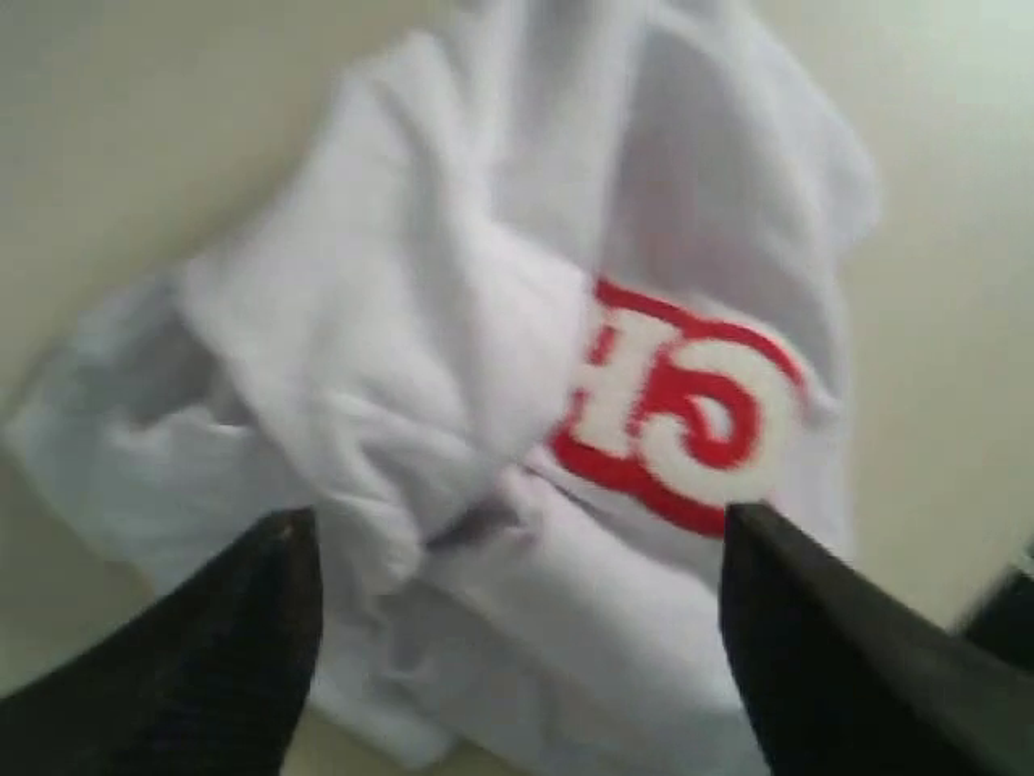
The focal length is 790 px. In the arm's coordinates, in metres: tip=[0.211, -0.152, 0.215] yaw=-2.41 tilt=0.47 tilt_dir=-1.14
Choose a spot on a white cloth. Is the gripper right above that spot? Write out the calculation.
White cloth: at (525, 330)
Spot straight below the gripper: (450, 486)
Gap right in the image ≈ 0.025 m
Gap up in the image ≈ 0.053 m
Image right, in the arm's axes = (cos(yaw), sin(yaw)) = (cos(-2.41), sin(-2.41)) = (-0.744, -0.668)
Image up, in the arm's axes = (-sin(yaw), cos(yaw)) = (0.668, -0.744)
Move = gap right · image right + gap up · image up = 0.025 · (-0.744, -0.668) + 0.053 · (0.668, -0.744) = (0.017, -0.056) m
New position = tip + move = (0.211, -0.152) + (0.017, -0.056) = (0.228, -0.208) m
Distance to move = √(0.017² + (-0.056)²) = 0.059 m
Lined up (within 0.02 m)? 0.059 ≥ 0.02, so no
